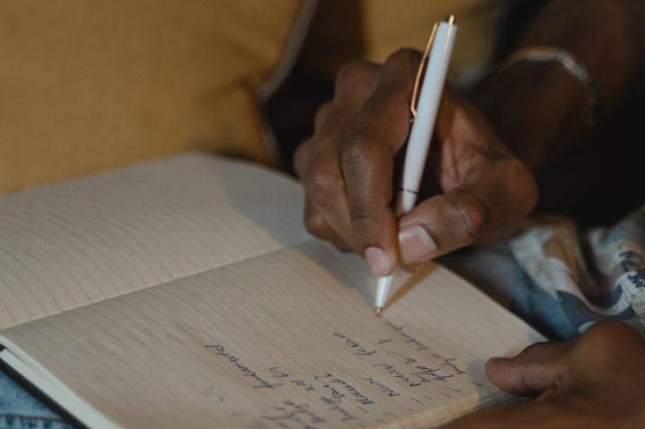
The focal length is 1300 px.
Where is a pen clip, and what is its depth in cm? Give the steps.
Location: (423, 66)
Endpoints: (411, 120), (449, 14)
Span in the image = √((449 − 411)² + (120 − 14)²) = 113 px
Real span ≈ 4.8 cm
Depth = focal length × real span ÷ span in the image = 1300 × 4.8 ÷ 113 = 55.2 cm
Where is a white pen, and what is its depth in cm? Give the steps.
Location: (422, 125)
Endpoints: (377, 313), (449, 14)
Span in the image = √((449 − 377)² + (313 − 14)²) = 308 px
Real span ≈ 12.9 cm
Depth = focal length × real span ÷ span in the image = 1300 × 12.9 ÷ 308 = 54.4 cm
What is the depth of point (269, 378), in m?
0.485
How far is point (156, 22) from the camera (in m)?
0.650
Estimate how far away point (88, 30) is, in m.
0.630
